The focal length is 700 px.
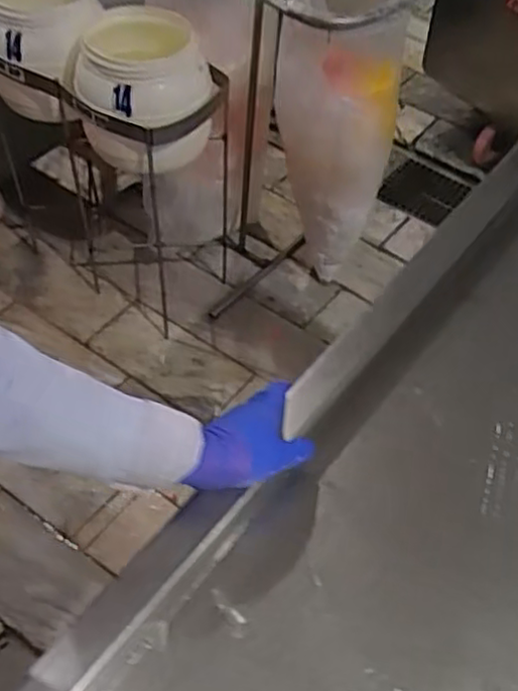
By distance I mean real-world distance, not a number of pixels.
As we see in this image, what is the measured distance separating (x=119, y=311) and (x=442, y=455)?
135.8cm

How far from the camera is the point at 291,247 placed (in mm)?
2023

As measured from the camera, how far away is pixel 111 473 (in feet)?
1.727

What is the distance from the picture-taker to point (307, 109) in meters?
1.594

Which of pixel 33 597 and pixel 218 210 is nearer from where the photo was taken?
pixel 33 597

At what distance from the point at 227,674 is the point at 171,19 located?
1.304 m

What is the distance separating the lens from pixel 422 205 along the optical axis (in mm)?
2259

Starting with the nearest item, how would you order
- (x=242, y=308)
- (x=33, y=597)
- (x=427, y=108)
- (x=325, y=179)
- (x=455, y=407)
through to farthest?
(x=455, y=407) < (x=33, y=597) < (x=325, y=179) < (x=242, y=308) < (x=427, y=108)

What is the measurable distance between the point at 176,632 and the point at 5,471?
112.1 centimetres

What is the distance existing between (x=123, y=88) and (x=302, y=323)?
741 millimetres

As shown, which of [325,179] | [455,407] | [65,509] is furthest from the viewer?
[325,179]

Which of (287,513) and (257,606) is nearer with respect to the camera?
(257,606)

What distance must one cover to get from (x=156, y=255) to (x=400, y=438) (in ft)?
4.520

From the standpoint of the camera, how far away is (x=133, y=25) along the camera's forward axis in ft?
4.919

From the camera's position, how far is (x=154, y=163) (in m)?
1.493

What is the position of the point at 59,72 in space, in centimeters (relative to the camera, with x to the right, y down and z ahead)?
(-39.1, -53.3, 146.8)

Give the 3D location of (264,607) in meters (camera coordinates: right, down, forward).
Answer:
(0.004, 0.219, 0.567)

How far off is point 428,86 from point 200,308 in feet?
4.374

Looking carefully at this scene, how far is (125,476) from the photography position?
531mm

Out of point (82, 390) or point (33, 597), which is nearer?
point (82, 390)

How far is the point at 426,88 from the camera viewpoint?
8.602ft

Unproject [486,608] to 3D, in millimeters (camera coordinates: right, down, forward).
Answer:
(197, 228, 584)

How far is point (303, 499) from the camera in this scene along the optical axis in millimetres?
637
